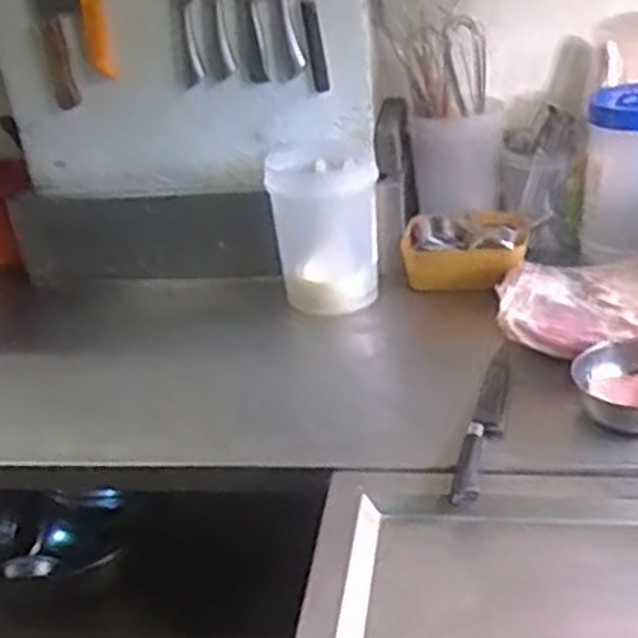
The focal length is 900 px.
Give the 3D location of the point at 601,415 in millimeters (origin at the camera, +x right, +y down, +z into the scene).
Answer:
(341, 117, 1077)

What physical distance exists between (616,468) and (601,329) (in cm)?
21.2

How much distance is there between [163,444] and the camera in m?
1.334

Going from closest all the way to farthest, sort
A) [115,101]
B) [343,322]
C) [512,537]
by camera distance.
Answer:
[512,537] < [343,322] < [115,101]

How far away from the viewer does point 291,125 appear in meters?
1.506

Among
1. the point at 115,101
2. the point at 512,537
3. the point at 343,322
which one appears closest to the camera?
the point at 512,537

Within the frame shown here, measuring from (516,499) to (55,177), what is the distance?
1055 mm

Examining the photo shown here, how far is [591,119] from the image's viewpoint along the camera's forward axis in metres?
1.488

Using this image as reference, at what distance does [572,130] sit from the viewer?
4.842ft

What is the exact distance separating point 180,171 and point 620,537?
0.966 m

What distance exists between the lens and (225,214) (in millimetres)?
1629

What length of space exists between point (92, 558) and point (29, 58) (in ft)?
2.874

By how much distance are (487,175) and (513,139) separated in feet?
0.390

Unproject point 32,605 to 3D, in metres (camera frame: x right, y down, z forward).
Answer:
(-0.528, 0.529, 1.672)

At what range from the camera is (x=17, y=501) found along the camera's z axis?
1.384 meters

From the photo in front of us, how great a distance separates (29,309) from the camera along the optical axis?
5.604 feet

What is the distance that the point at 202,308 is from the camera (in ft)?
4.924

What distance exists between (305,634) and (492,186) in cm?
100.6

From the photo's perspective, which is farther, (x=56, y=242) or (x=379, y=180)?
(x=56, y=242)

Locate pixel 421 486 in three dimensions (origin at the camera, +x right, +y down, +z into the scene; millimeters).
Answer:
(116, 190, 1015)

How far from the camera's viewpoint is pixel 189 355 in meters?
1.421

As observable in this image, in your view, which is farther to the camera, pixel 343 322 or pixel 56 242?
pixel 56 242

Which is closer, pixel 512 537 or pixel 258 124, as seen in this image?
pixel 512 537
